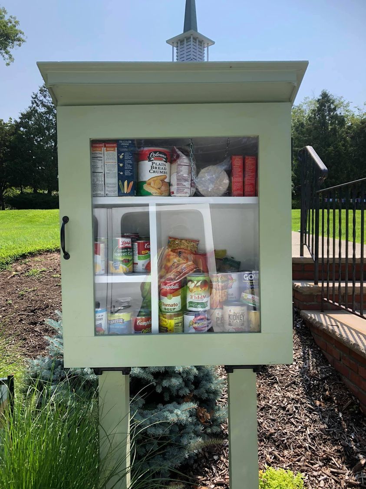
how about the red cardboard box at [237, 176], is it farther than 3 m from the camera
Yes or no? no
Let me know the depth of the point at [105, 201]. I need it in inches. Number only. 45.9
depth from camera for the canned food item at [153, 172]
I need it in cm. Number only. 121.1
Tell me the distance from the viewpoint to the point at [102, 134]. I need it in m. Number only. 1.102
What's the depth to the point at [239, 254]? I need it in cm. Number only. 127.4
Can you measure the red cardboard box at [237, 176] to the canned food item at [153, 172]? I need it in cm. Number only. 24.1
